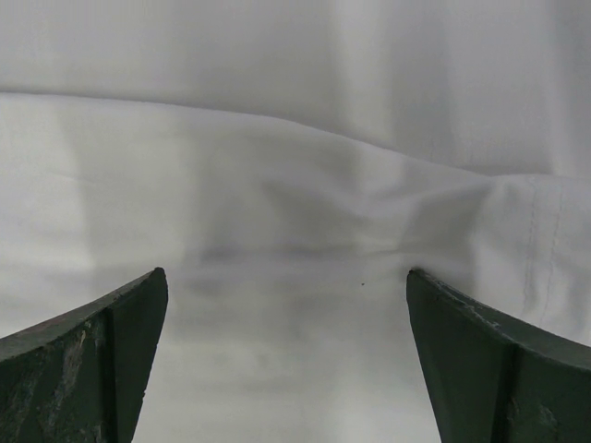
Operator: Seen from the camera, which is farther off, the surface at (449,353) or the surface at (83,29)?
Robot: The surface at (83,29).
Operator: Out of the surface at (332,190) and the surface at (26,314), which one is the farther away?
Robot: The surface at (26,314).
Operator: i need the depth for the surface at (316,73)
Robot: About 15.0cm.
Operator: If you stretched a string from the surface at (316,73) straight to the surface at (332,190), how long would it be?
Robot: About 4.5cm.
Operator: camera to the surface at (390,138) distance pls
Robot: About 15.0cm.
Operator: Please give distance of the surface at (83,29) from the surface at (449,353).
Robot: About 18.0cm.
